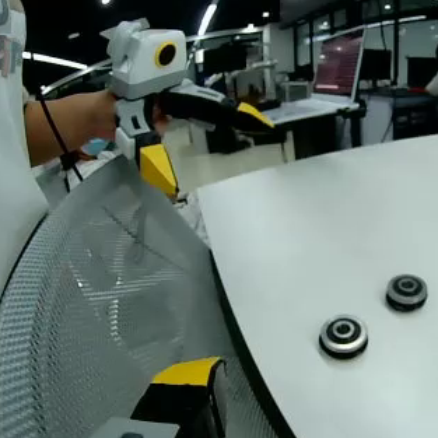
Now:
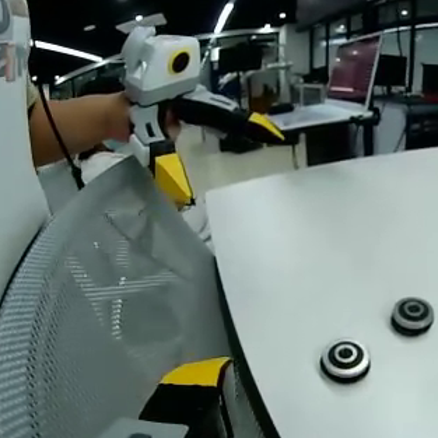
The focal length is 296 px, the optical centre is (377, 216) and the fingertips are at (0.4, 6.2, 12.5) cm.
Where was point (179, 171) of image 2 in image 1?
[165, 162]
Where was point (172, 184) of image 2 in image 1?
[159, 176]
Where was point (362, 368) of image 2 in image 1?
[359, 343]
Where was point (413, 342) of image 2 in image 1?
[408, 317]
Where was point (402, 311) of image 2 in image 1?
[396, 287]
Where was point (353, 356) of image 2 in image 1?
[350, 331]
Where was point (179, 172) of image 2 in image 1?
[165, 164]
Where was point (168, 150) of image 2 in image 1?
[154, 141]
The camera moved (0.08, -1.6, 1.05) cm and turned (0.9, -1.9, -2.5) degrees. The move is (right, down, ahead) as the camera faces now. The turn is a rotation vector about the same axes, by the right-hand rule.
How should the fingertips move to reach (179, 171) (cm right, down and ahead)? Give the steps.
In image 1: (165, 162)
Lens distortion: too large to triangulate
Depth ≈ 19.6 cm
Right of the camera ≈ -15.8 cm
Down from the camera ≈ -3.6 cm
From the fingertips = (right, down, depth) − fingertips = (-15.8, -3.6, 19.6) − (0.4, 6.2, 12.5) = (-16.2, -9.8, 7.1) cm
Would closing now pinch that exact spot? no
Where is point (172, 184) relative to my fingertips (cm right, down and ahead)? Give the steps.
In image 1: (159, 176)
Lens distortion: too large to triangulate
Depth ≈ 18.9 cm
Right of the camera ≈ -15.9 cm
Down from the camera ≈ -2.5 cm
From the fingertips = (right, down, depth) − fingertips = (-15.9, -2.5, 18.9) − (0.4, 6.2, 12.5) = (-16.3, -8.7, 6.4) cm
Would closing now pinch that exact spot? no
